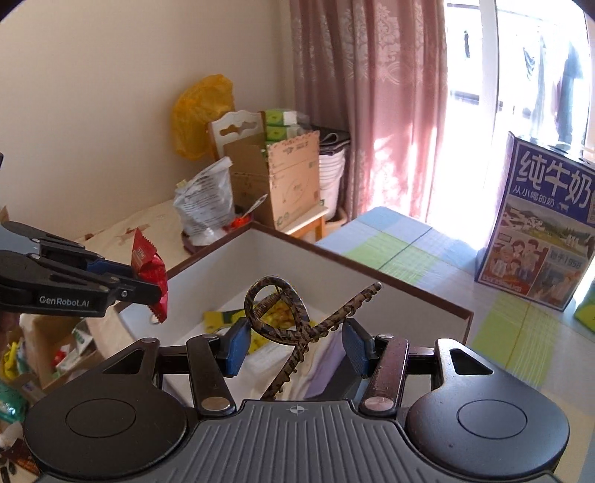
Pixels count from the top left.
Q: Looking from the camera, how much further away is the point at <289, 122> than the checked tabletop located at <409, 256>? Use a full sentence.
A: The extra depth of the point at <289, 122> over the checked tabletop located at <409, 256> is 0.737 meters.
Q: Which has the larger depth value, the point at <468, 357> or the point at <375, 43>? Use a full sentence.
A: Out of the point at <468, 357> and the point at <375, 43>, the one further from the camera is the point at <375, 43>.
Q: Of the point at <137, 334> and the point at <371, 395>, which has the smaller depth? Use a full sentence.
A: Comparing the point at <137, 334> with the point at <371, 395>, the nearer to the camera is the point at <371, 395>.
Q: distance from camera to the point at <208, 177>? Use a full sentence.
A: In camera coordinates, the point at <208, 177> has a depth of 1.031 meters.
